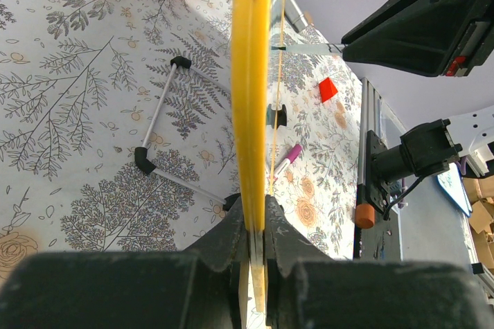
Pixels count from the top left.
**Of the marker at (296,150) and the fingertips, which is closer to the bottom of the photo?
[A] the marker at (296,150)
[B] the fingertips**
[B] the fingertips

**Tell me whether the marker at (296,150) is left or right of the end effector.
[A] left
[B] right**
[B] right

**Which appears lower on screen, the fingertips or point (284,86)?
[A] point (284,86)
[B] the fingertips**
[B] the fingertips

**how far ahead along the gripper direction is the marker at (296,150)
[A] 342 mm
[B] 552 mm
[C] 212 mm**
[C] 212 mm

